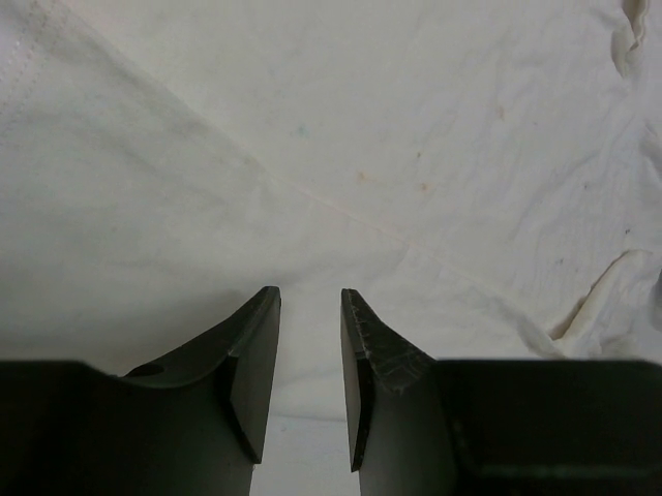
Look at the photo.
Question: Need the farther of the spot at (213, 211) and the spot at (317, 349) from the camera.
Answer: spot at (317, 349)

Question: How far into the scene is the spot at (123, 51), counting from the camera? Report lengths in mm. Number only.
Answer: 134

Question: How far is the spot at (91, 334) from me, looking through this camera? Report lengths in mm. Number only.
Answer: 140

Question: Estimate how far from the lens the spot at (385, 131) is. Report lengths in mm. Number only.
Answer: 209

